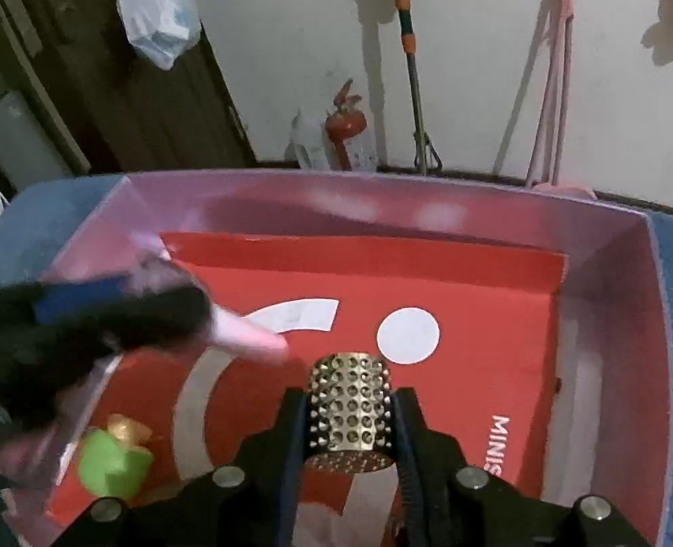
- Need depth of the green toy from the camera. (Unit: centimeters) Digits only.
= 16.6
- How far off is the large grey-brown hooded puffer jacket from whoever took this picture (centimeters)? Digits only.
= not in view
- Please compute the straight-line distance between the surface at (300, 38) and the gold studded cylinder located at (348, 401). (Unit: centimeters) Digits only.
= 122.7
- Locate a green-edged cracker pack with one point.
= not in this picture
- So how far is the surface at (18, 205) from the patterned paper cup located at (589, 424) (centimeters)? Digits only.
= patterned paper cup not visible
